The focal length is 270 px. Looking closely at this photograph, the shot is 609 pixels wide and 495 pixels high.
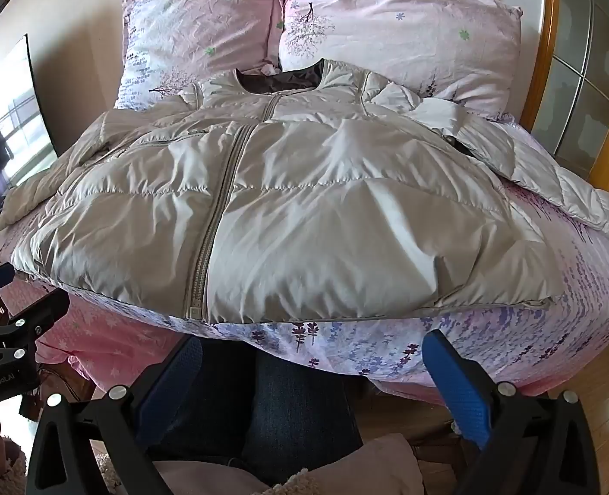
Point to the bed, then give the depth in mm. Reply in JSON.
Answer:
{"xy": [400, 345], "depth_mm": 156}

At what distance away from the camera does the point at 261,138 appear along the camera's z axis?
14.9cm

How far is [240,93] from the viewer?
36.6 centimetres

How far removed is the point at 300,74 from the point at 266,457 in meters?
0.605

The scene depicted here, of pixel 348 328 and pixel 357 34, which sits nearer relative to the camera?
pixel 348 328

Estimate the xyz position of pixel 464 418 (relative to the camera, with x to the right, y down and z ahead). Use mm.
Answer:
(50, 53, 58)

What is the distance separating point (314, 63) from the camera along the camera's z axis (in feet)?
1.409

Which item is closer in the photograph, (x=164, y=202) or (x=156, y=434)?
(x=156, y=434)

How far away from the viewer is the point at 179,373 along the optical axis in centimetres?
7.6

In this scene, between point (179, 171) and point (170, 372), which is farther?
point (179, 171)

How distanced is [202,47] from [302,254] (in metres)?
0.549

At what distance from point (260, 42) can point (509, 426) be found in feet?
2.076

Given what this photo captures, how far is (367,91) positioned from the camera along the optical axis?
38.5 centimetres

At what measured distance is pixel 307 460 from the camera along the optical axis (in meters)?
0.224

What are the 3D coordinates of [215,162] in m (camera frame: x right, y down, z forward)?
(-0.051, -0.049, 0.140)

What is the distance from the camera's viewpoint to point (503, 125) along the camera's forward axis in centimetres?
37.1

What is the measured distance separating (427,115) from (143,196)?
0.360 metres

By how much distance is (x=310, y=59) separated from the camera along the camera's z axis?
0.428m
